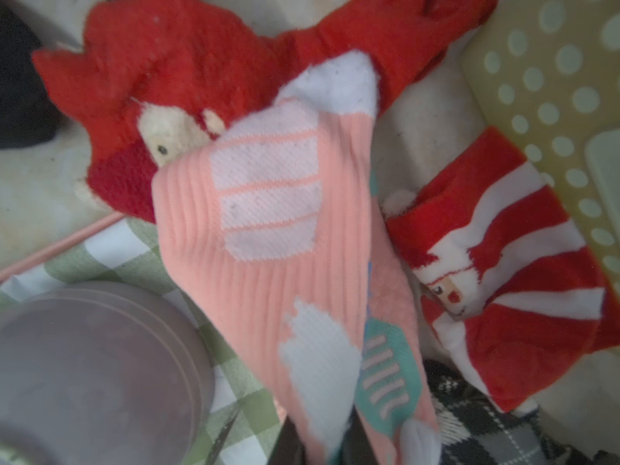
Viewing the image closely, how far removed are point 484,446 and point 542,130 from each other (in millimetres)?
145

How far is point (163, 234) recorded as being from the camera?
0.274 ft

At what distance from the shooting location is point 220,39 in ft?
0.335

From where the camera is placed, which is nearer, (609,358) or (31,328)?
(31,328)

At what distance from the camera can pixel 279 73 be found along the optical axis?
11.1cm

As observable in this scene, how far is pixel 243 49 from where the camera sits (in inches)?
4.12

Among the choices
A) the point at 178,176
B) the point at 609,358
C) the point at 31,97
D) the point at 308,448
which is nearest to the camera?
the point at 308,448

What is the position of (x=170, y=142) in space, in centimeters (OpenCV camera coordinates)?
(-5.2, -3.1, 10.3)

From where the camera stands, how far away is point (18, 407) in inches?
3.69

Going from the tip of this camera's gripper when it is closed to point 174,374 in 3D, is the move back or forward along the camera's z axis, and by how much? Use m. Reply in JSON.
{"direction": "forward", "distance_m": 0.036}

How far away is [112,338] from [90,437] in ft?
0.114

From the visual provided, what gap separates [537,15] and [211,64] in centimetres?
11.2

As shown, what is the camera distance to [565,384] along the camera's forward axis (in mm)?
157

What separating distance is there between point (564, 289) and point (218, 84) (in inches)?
6.50

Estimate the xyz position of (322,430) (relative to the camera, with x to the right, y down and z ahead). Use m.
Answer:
(0.003, 0.047, 0.063)

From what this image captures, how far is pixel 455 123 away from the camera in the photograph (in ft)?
0.465

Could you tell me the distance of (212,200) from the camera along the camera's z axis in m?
0.082

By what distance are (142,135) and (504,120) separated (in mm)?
156

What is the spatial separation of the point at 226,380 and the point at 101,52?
14.7 centimetres

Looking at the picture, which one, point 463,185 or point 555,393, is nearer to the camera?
point 463,185

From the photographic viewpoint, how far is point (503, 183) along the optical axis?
0.117 m

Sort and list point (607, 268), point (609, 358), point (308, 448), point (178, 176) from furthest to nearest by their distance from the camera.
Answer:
point (609, 358) > point (607, 268) > point (178, 176) > point (308, 448)

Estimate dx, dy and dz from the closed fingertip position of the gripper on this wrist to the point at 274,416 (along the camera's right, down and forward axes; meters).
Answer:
(-0.026, 0.045, 0.057)

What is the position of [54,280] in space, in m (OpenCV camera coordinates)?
(-0.128, 0.023, 0.137)

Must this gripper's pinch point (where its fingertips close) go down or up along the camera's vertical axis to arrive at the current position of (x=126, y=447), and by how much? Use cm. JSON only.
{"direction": "down", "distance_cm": 2.5}

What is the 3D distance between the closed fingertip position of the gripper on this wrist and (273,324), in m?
0.041

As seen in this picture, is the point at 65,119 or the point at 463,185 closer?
the point at 463,185
